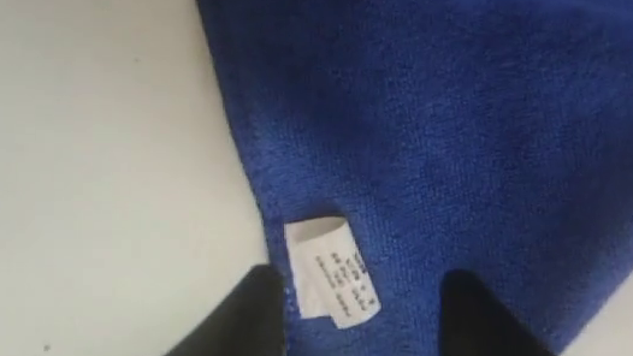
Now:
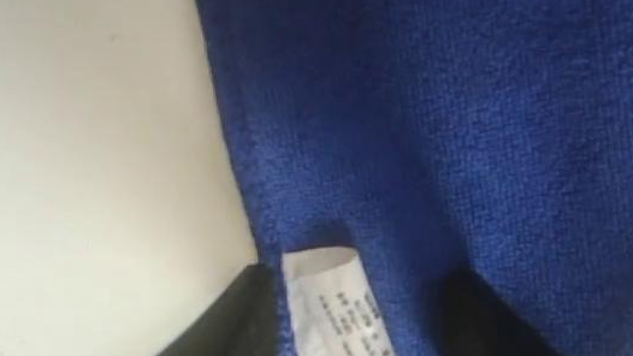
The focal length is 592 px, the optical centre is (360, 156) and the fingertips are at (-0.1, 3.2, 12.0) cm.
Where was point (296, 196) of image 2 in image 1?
[294, 179]
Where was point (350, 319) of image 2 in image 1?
[342, 274]
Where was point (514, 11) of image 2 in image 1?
[456, 26]
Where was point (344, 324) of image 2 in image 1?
[337, 278]
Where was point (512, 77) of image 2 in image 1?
[459, 78]
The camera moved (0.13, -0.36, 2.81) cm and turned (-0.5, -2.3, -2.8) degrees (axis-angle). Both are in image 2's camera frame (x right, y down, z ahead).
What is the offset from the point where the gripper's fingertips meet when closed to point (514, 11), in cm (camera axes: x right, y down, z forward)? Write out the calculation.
Same point in image 1: (456, 26)
Lens distortion: small
Corrected for the turn = (456, 26) rotated by (0.5, 2.3, 2.8) degrees = (487, 25)
Shift in x = 487 - 514 = -27 px
Pixels from centre = 487 - 360 = 127 px
Depth = (focal length × move right - pixels from centre × move ahead) / shift = (592 × 0.13 - 127 × 2.81) / (-27) = (76.96 - 356.87) / (-27) = -279.91 / (-27) = 10.4 cm
Right of the camera = (x - centre x) × depth / focal length = (514 - 360) × 10.4 / 592 = 2.7 cm
Down from the camera = (y - centre y) × depth / focal length = (11 - 156) × 10.4 / 592 = -2.5 cm
From the fingertips = (right, down, depth) - fingertips = (2.7, -2.5, 10.4) - (-0.1, 3.2, 12.0) = (2.8, -5.7, -1.6) cm
Would the fingertips close on that exact spot? no
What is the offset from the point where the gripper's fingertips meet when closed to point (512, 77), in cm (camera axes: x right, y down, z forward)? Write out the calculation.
Same point in image 1: (459, 78)
Lens distortion: small
Corrected for the turn = (459, 78) rotated by (0.5, 2.3, 2.8) degrees = (488, 78)
Shift in x = 488 - 512 = -24 px
Pixels from centre = 488 - 360 = 128 px
Depth = (focal length × move right - pixels from centre × move ahead) / shift = (592 × 0.13 - 128 × 2.81) / (-24) = (76.96 - 359.68) / (-24) = -282.72 / (-24) = 11.8 cm
Right of the camera = (x - centre x) × depth / focal length = (512 - 360) × 11.8 / 592 = 3.0 cm
Down from the camera = (y - centre y) × depth / focal length = (77 - 156) × 11.8 / 592 = -1.6 cm
From the fingertips = (right, down, depth) - fingertips = (3.0, -1.6, 11.8) - (-0.1, 3.2, 12.0) = (3.1, -4.8, -0.2) cm
Would the fingertips close on that exact spot? no
